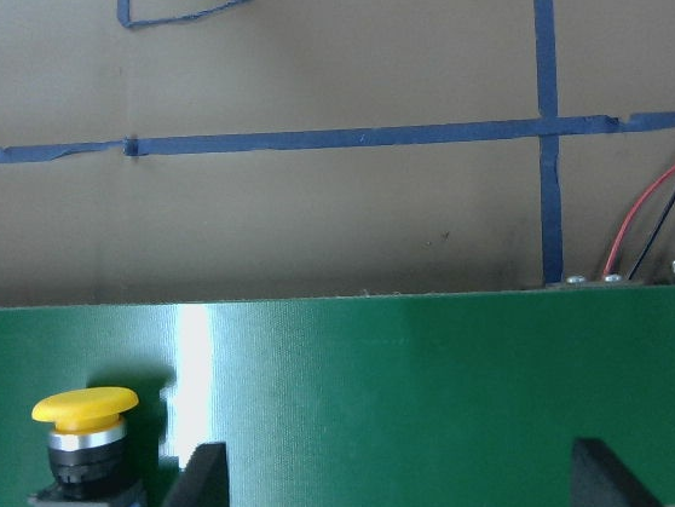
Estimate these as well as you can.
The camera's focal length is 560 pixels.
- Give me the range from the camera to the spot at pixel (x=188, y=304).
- I'd say 247 millimetres.
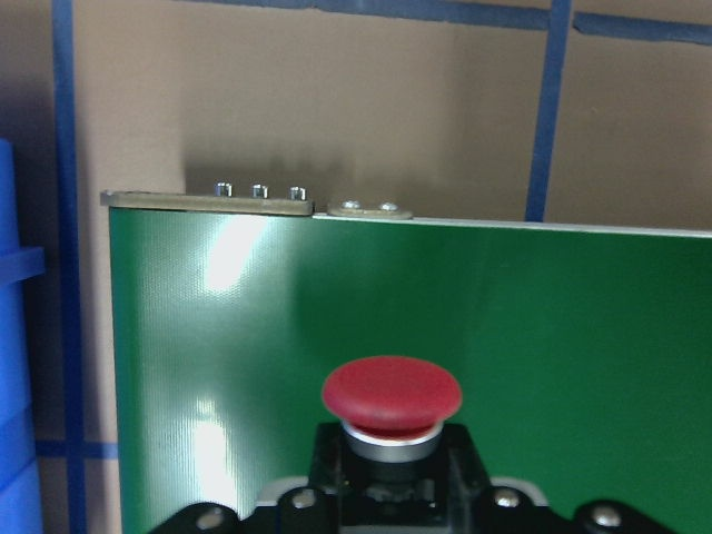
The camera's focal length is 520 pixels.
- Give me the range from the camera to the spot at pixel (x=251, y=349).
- I'd say 206 millimetres.
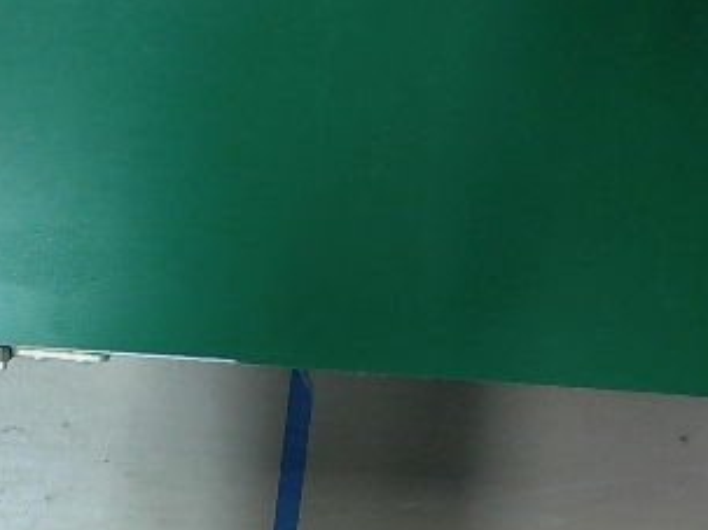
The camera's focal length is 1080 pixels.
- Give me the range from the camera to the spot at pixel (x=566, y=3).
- I'd say 375 millimetres.
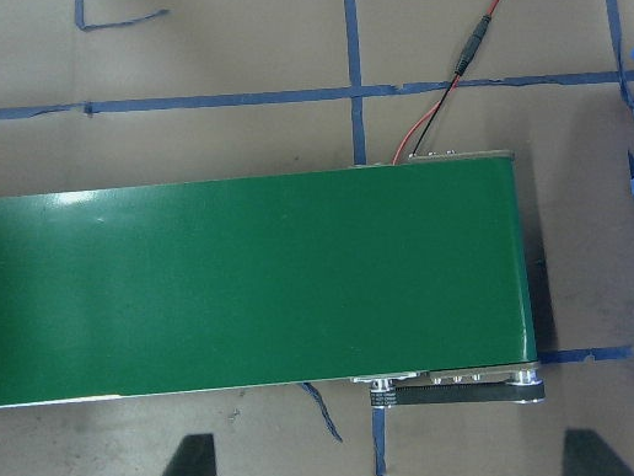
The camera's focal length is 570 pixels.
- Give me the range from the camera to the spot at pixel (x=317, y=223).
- I'd say 417 millimetres.
